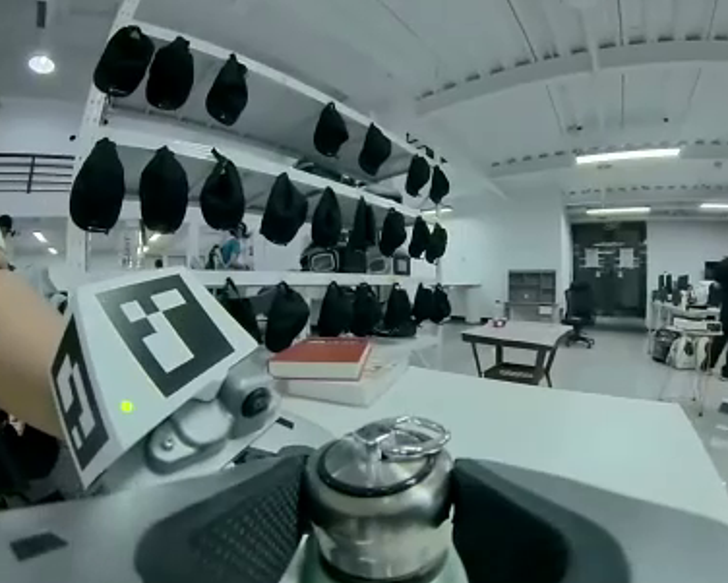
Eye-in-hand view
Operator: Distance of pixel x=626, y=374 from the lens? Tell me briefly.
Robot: Somewhere near 250.0 centimetres.
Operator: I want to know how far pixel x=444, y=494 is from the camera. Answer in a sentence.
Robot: The camera is 7.8 centimetres from pixel x=444, y=494.
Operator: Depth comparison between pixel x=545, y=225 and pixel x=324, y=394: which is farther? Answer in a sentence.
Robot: Pixel x=545, y=225 sits farther back.
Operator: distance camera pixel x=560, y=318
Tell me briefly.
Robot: Around 433.2 centimetres.
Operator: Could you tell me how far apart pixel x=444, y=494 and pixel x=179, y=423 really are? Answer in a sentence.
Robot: That's roughly 10.6 centimetres.
